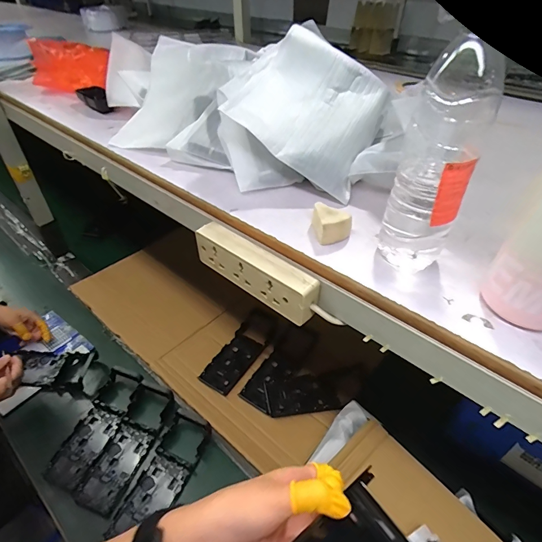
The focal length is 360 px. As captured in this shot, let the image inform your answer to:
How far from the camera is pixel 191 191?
48.8cm

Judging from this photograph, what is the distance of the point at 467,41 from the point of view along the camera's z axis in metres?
0.26

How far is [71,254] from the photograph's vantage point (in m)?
1.09

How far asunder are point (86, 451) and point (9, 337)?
0.39 metres

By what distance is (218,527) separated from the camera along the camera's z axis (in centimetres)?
23.9

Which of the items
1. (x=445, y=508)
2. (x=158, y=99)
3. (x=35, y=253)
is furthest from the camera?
(x=35, y=253)

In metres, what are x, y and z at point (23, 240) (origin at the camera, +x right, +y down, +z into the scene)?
(-0.798, -0.099, 1.159)

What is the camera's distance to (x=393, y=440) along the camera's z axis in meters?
0.62

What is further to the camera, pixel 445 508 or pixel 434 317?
pixel 445 508

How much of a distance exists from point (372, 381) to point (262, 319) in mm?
289

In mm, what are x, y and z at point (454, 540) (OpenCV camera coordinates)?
(277, 407, 543)

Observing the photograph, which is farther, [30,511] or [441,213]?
[30,511]

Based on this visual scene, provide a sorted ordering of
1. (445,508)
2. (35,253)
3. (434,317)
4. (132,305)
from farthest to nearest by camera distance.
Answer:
(35,253) > (132,305) > (445,508) > (434,317)

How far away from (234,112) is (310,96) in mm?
140

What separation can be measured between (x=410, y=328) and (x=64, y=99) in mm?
826

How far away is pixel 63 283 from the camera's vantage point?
1.01m

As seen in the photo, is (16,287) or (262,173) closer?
(262,173)

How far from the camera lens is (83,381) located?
2.499 ft

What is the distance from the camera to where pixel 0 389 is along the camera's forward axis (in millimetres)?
661

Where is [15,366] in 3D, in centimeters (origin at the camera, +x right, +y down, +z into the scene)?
(-49.5, 18.4, 69.6)

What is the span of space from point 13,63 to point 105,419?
3.440 feet

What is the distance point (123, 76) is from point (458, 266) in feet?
2.36

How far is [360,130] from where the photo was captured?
489mm
